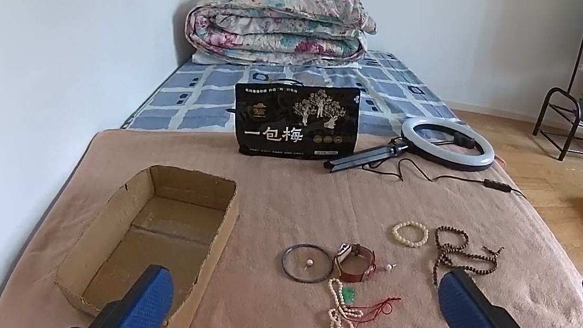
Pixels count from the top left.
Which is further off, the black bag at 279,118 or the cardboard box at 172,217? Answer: The black bag.
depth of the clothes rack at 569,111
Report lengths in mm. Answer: 1528 mm.
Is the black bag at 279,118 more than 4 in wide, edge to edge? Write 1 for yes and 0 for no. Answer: 1
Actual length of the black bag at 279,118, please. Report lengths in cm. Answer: 23.6 cm.
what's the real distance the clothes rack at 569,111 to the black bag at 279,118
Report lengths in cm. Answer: 202.9 cm.
